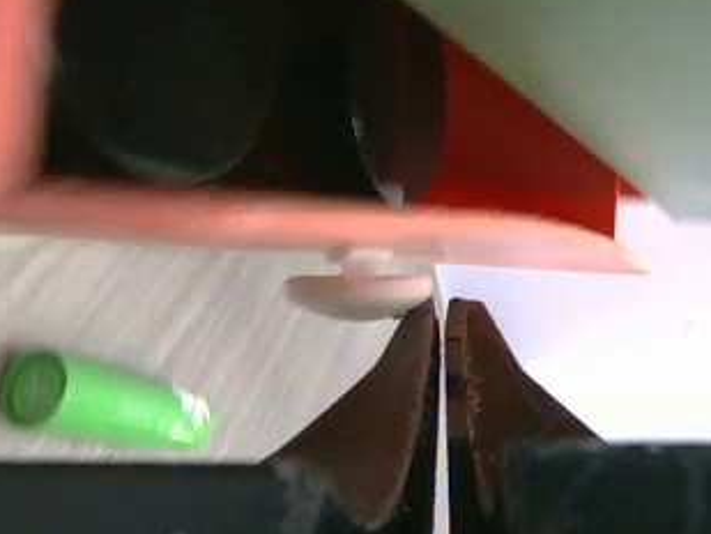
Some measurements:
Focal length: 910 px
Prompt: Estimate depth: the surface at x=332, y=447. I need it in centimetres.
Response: 8.7 cm

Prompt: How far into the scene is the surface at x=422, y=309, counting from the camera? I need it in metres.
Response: 0.141 m

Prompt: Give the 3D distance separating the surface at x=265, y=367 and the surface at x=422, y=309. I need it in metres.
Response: 0.204 m

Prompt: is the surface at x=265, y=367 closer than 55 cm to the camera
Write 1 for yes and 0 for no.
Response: 1

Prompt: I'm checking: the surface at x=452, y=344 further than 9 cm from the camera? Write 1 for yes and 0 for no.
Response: 1

